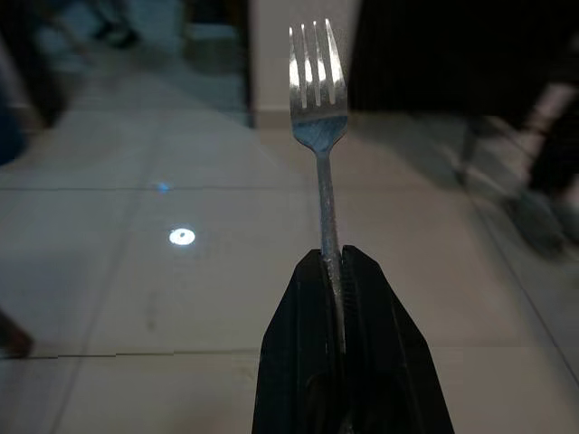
The camera sees the silver fork near (317, 91) at a depth of 5.4 in.
The camera sees the spot at pixel (317, 254) at a depth of 3.8 in.
The camera sees the spot at pixel (507, 304) at a depth of 36.0 in.
The camera sees the spot at pixel (95, 390) at a depth of 31.1 in.
The camera sees the spot at pixel (429, 399) at a depth of 2.5 in.
The camera sees the spot at pixel (356, 329) at a depth of 2.9 in.
